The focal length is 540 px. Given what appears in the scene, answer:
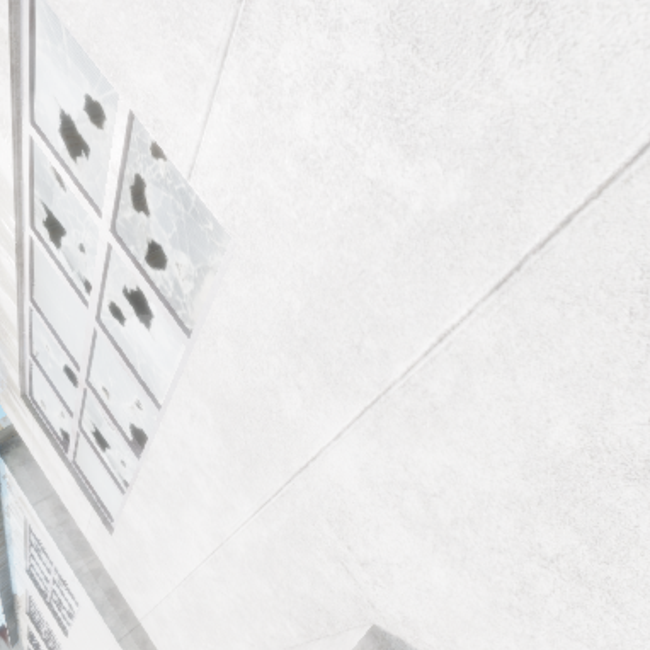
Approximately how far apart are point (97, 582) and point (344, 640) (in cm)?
837

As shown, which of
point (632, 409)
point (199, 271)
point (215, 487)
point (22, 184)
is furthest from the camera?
point (199, 271)

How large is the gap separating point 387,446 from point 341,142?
129 cm

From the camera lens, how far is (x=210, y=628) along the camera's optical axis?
5.53 m

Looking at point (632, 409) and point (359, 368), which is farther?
point (359, 368)

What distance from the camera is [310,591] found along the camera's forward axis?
11.7 feet

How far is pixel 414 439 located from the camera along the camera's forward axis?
2228 millimetres

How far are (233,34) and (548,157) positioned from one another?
1314 mm

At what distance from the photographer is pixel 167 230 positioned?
845 centimetres

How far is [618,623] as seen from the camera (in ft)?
6.00

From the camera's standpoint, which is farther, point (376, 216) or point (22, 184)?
point (22, 184)

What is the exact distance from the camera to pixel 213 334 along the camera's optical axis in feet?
10.2

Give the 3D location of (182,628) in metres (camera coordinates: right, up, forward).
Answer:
(-1.48, -3.25, 6.29)

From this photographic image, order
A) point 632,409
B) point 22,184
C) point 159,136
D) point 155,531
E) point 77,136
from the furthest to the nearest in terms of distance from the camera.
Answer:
point 77,136, point 155,531, point 22,184, point 159,136, point 632,409

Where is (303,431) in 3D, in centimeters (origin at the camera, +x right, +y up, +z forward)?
(-9, -53, 283)

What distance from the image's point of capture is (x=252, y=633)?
4.69 m

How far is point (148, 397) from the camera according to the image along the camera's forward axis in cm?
438

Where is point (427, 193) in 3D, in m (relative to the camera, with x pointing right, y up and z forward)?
(0.33, 0.42, 1.69)

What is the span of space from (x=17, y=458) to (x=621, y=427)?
447 inches

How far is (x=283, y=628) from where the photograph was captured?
4154mm

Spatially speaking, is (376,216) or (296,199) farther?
(296,199)

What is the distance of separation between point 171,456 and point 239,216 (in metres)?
2.52

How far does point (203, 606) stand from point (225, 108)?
4748 mm
